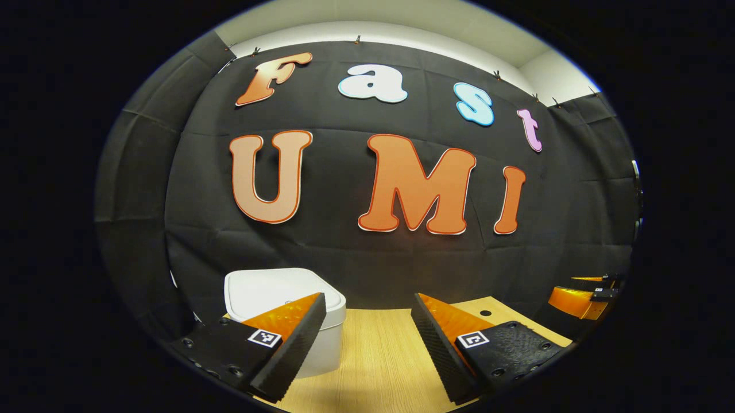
Q1. Assess if the surface at 442,138 is at a larger distance from the camera than the white garbage bin seen at 270,289. (Y/N)
A1. Y

Q2. From the camera's point of view, is the surface at 468,109 more than 29 cm away? (Y/N)
A2. Y

Q3. Which is closest to the camera between the surface at 513,182 and the surface at 245,120? Answer in a sentence.
A3. That's the surface at 245,120.

